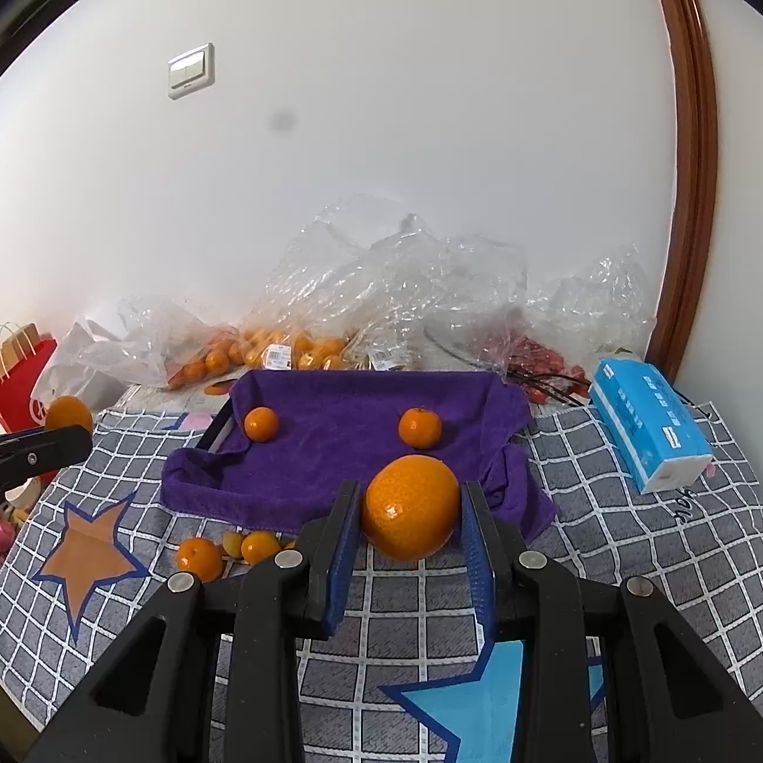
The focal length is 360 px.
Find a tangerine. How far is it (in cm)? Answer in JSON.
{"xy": [411, 499], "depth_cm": 10.2}
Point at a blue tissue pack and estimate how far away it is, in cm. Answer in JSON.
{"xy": [666, 451], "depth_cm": 27.0}
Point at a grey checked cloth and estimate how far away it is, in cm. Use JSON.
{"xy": [408, 640], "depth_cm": 21.7}
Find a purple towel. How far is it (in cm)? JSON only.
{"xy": [340, 419], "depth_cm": 41.4}
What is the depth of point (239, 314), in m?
0.565
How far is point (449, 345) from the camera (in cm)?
44.3
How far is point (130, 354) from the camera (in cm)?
37.4
